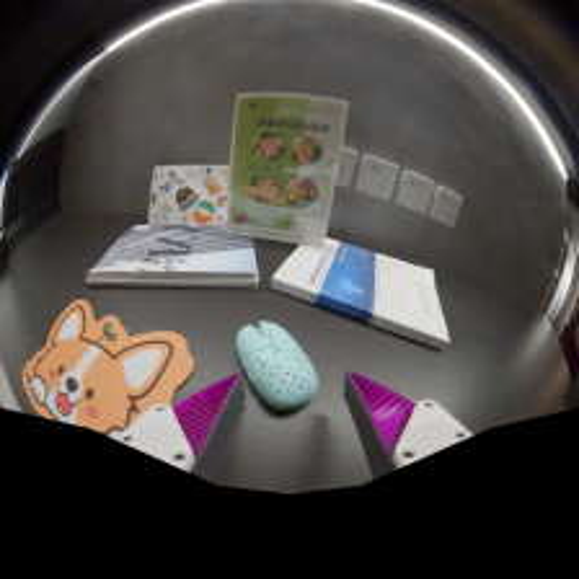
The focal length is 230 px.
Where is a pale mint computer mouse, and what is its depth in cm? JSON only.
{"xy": [275, 363], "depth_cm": 19.3}
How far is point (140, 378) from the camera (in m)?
0.173
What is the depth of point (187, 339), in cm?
23.4
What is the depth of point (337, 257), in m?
0.425
